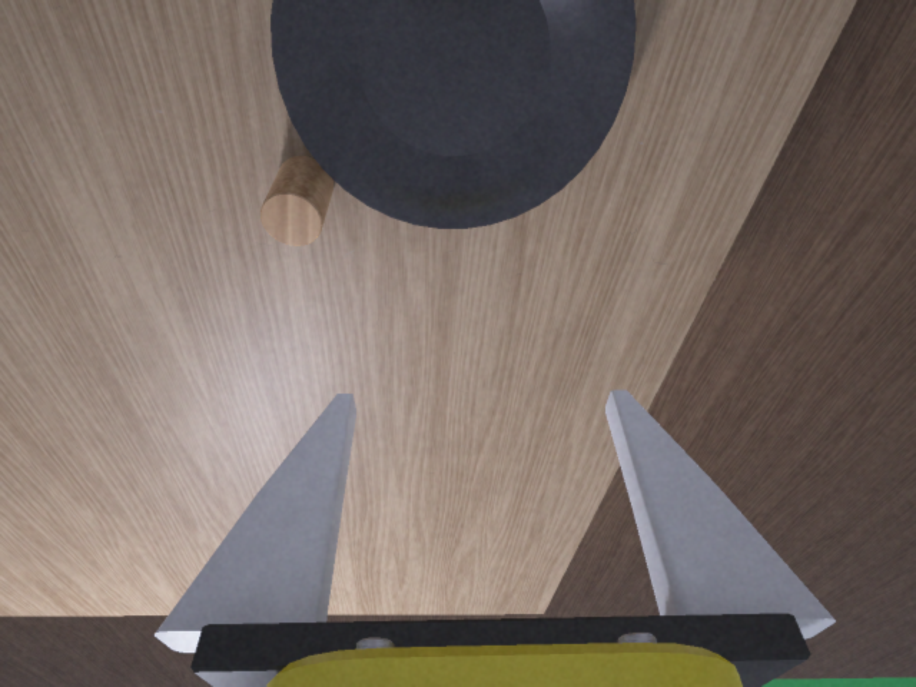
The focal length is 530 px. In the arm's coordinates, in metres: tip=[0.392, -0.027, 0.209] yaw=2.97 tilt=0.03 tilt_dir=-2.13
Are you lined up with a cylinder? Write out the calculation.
Cylinder: pixel (296, 202)
Where the gripper would land: (453, 59)
Offset right in the picture ~ -0.091 m
Offset up in the picture ~ -0.061 m
Picture right, in the arm's axes = (cos(yaw), sin(yaw)) = (cos(2.97), sin(2.97)) = (-0.985, 0.171)
Picture up, in the arm's axes = (-sin(yaw), cos(yaw)) = (-0.171, -0.985)
Move = offset right * picture right + offset up * picture up = -0.091 * (-0.985, 0.171) + (-0.061) * (-0.171, -0.985) = (0.100, 0.045) m
New position = tip + move = (0.392, -0.027) + (0.100, 0.045) = (0.492, 0.018) m
Distance to move = sqrt(0.100**2 + 0.045**2) = 0.110 m
Lined up (within 0.02 m)? 0.110 >= 0.02, so no
